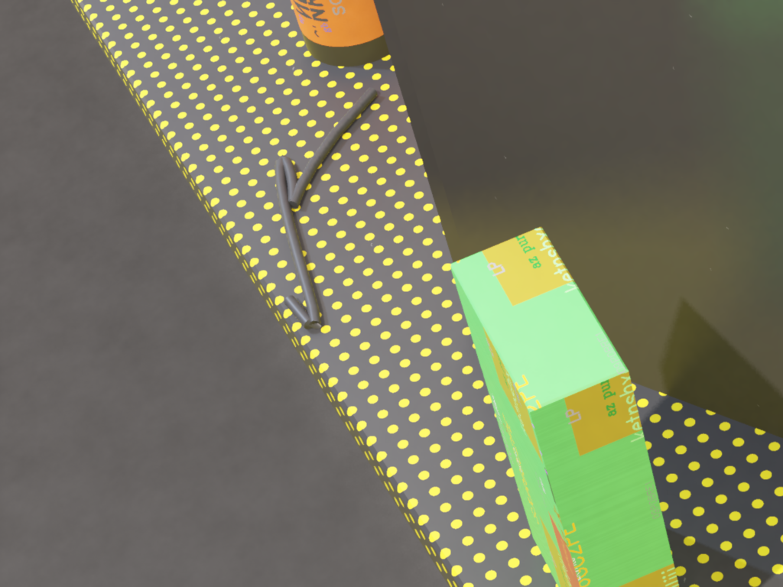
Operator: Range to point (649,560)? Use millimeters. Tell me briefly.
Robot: Estimated at 848 millimetres.
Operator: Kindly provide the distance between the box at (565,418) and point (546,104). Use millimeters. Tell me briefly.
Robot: Straight line: 168 millimetres.
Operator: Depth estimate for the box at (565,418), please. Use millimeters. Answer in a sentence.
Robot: I'd estimate 779 millimetres.
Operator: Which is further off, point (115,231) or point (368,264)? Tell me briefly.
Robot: Farther: point (115,231)
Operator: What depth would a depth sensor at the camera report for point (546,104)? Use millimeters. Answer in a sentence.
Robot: Point (546,104) sits about 893 millimetres away.
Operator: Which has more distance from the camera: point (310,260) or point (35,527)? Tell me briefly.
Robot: Point (35,527), by depth.
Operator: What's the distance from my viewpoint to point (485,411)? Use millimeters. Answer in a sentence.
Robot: I'd say 1013 millimetres.
